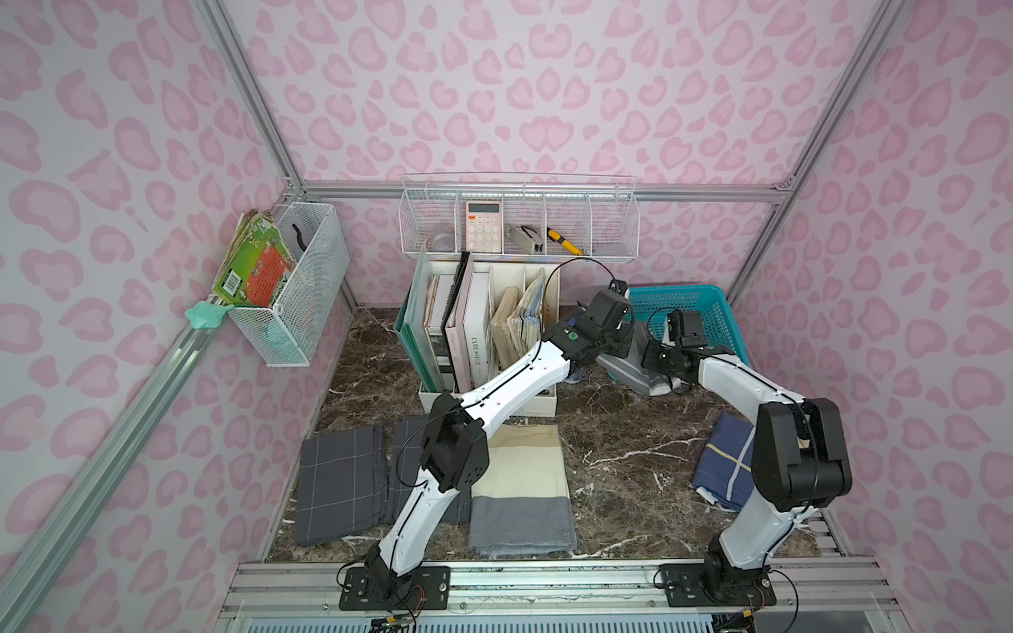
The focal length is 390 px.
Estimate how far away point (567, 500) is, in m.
0.844
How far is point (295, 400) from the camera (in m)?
0.993
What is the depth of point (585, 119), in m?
0.866
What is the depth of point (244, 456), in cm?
80.1
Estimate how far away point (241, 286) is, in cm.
70.8
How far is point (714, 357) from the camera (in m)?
0.670
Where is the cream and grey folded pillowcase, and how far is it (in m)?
(525, 509), 0.830 m
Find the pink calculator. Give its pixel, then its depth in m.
(484, 232), 0.966 m
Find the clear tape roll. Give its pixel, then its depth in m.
(444, 243), 1.000 m
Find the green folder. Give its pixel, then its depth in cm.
(409, 329), 77.2 cm
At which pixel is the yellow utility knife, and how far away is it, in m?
(567, 245), 0.996 m
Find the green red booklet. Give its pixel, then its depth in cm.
(258, 262), 74.8 cm
